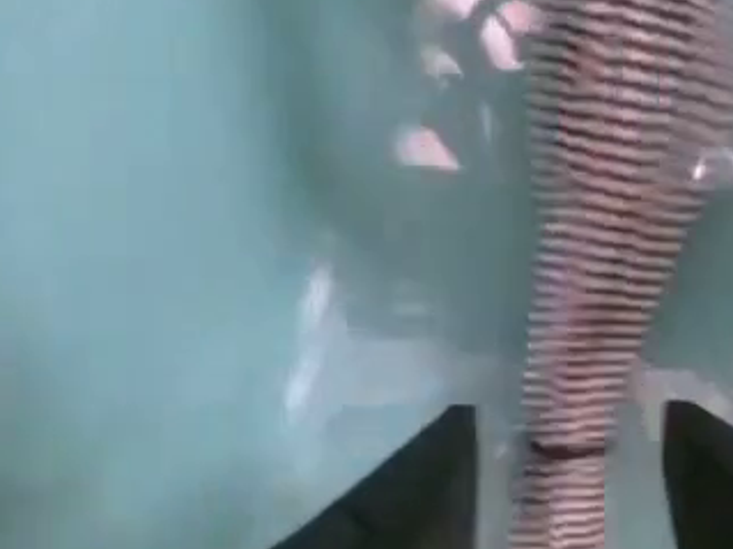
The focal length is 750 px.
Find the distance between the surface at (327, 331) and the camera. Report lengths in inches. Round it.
The surface at (327, 331) sits about 6 in away.

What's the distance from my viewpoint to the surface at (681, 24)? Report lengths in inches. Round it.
I'd say 4 in.

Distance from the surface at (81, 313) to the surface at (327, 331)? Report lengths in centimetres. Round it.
They're about 5 cm apart.

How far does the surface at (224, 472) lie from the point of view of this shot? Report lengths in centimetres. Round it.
It's about 16 cm away.

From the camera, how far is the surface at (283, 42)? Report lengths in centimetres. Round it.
13 cm or so.

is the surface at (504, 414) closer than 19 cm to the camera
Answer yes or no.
Yes.

